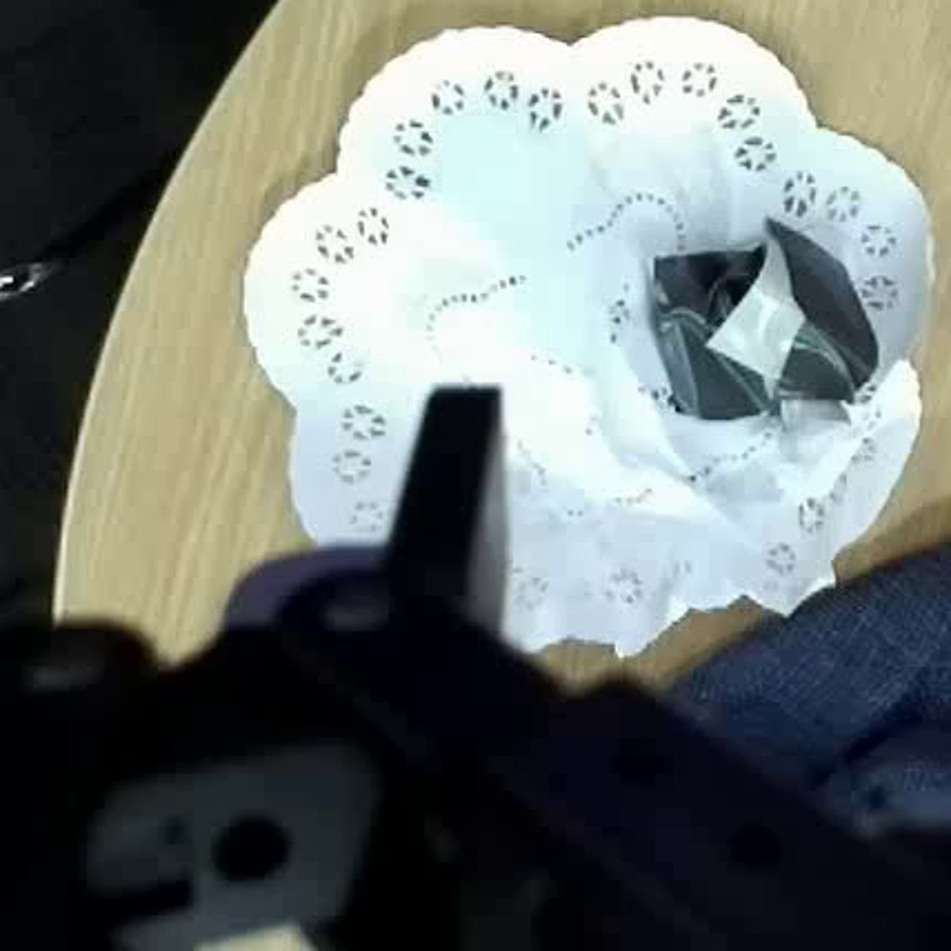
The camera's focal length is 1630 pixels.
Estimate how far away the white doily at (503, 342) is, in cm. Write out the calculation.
Physical size ≈ 22.2 cm
Edges: (259, 357), (920, 319)
Size in pixels = √((920 − 259)² + (357 − 319)²) = 662 px
Distance = focal length × physical size ÷ size in pixels = 1630 × 22.2 ÷ 662 = 54.7 cm
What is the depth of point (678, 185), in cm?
54.1
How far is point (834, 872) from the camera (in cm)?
8.3
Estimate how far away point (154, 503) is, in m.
0.567
